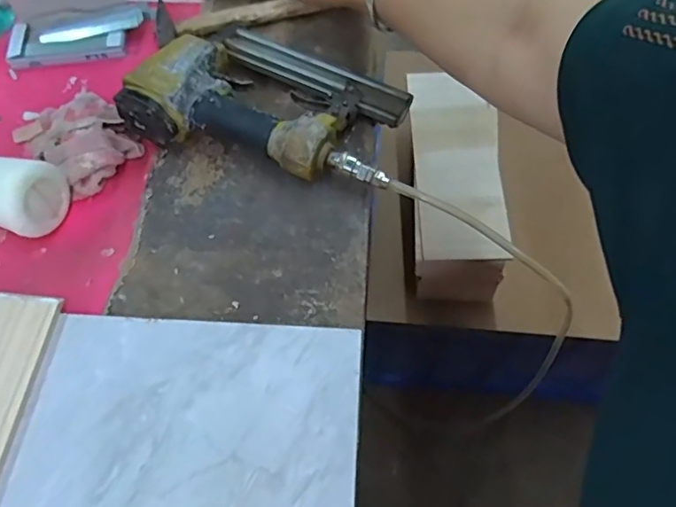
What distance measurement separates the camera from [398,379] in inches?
40.79

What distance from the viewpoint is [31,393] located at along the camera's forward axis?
0.403m

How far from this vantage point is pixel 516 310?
0.693 metres

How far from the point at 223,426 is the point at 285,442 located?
0.047 meters

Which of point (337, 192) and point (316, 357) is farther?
point (337, 192)

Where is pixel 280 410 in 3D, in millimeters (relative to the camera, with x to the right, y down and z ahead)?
(-42, 115, 392)

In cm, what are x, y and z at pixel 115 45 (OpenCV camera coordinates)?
(-23.7, -22.1, 56.8)

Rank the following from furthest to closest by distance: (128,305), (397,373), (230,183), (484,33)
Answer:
1. (397,373)
2. (230,183)
3. (128,305)
4. (484,33)

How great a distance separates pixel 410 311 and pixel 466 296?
7.6 cm

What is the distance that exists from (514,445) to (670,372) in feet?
2.932

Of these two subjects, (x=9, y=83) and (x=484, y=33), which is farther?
(x=9, y=83)

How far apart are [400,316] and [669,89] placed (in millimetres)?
530

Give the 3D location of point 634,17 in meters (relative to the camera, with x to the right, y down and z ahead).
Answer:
(0.128, -0.102, 0.230)

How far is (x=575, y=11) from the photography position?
0.275 metres

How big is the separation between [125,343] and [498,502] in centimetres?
85.1

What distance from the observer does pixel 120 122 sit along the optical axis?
1.677 ft

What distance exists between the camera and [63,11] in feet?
1.934

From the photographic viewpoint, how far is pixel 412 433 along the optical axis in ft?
3.420

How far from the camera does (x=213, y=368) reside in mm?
409

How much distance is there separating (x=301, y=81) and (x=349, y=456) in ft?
1.146

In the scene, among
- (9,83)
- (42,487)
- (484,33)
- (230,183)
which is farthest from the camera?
(9,83)

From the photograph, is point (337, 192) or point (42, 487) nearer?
point (42, 487)

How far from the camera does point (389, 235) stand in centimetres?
71.7
